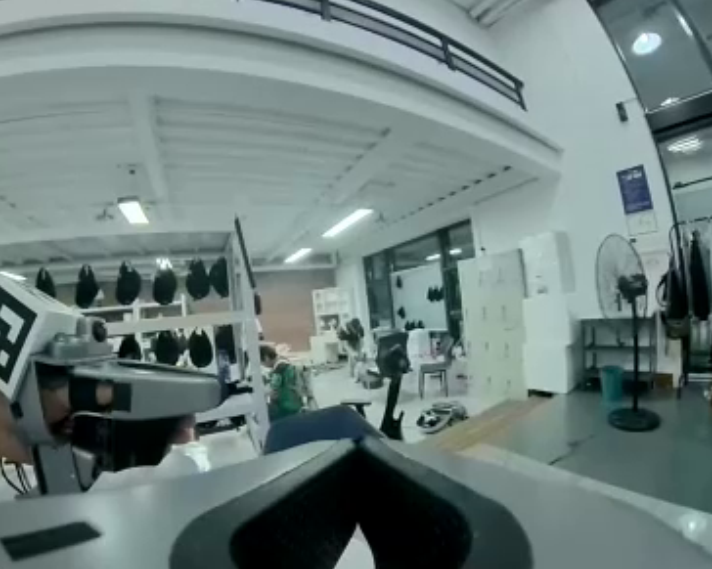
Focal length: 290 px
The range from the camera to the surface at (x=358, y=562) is 0.36 metres.
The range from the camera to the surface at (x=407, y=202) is 4.39 metres.
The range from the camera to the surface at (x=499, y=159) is 2.60 metres.
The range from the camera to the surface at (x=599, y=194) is 2.52 metres.
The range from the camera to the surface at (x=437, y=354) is 4.41 metres.
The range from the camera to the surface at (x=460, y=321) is 4.63 metres.
